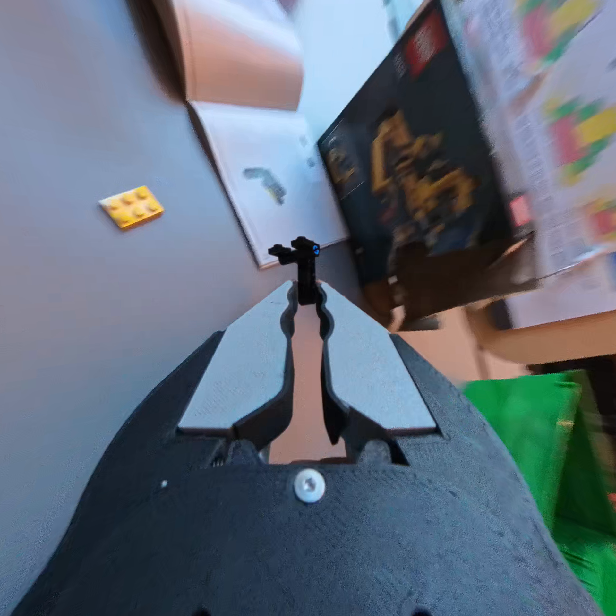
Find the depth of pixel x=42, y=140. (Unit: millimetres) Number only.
125
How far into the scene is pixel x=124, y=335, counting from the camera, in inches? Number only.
5.1
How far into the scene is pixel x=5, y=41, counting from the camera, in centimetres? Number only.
12.3
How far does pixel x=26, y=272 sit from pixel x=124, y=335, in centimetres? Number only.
4.6
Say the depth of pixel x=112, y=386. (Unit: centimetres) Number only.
12.4
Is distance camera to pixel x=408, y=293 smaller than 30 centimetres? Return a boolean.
true
